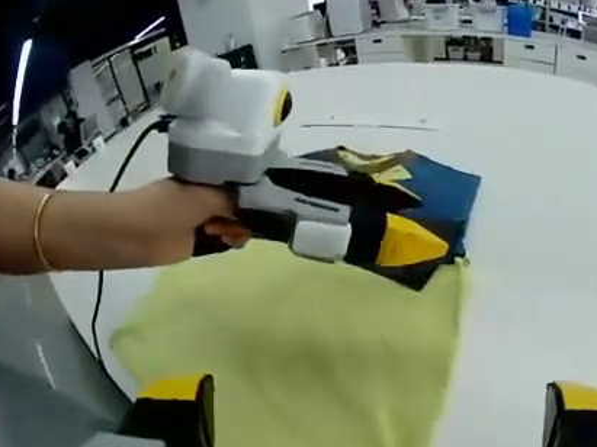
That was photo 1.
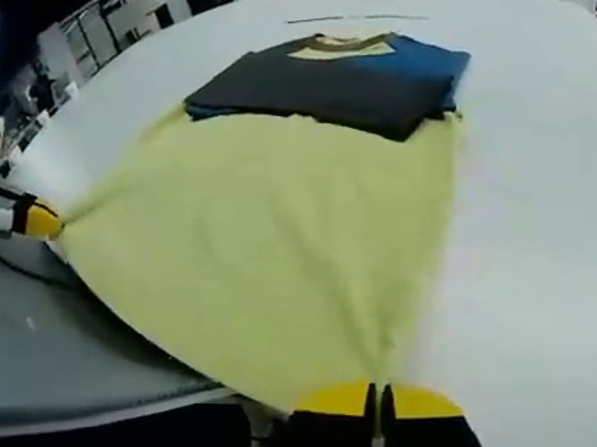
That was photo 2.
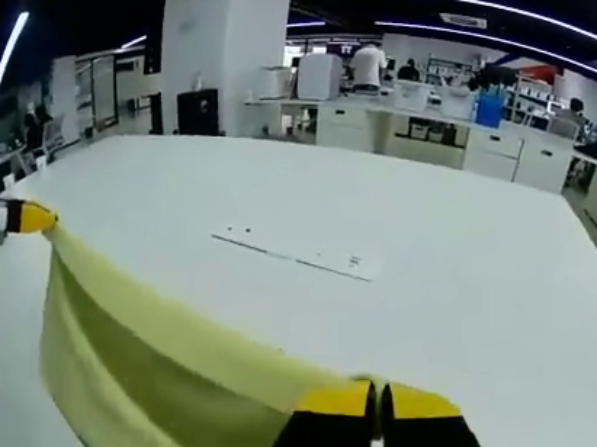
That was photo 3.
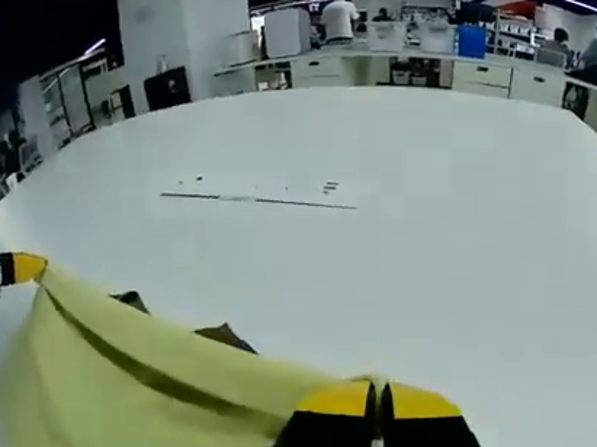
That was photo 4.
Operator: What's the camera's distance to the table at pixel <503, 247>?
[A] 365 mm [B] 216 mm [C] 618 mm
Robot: B
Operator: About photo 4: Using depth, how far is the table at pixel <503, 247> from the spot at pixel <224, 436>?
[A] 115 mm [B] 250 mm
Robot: B
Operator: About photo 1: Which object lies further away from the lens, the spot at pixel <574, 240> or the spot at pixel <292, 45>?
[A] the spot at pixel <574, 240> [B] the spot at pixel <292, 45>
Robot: B
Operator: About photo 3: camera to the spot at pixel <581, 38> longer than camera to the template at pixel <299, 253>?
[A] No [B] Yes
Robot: B
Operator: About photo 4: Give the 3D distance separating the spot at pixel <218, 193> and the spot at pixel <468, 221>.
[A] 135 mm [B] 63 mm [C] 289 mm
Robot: C
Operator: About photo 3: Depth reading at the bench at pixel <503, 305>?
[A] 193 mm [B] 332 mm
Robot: B
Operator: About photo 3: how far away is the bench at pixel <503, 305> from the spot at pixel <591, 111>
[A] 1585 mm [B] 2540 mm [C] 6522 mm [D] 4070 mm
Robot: C
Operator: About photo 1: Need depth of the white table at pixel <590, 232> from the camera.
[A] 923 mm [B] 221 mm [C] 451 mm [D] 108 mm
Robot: B
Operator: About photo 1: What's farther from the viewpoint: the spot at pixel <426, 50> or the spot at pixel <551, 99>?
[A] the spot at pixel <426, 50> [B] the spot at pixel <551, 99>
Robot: A
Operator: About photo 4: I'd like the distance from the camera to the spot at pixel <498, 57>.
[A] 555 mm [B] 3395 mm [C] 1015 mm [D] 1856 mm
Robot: D
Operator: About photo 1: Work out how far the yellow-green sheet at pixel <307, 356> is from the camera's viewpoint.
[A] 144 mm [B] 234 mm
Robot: B
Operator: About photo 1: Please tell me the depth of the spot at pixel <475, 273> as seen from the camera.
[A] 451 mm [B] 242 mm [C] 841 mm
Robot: B
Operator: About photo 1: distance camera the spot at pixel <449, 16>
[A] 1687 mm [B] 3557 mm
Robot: A
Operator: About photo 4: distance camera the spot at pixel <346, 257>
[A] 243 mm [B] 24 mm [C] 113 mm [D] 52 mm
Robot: A
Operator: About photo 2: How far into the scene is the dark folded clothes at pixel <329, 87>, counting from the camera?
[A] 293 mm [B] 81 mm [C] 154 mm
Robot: A
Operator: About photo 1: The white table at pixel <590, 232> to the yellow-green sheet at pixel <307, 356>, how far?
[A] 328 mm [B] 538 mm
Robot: A
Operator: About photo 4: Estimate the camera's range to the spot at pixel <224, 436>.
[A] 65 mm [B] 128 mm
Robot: B
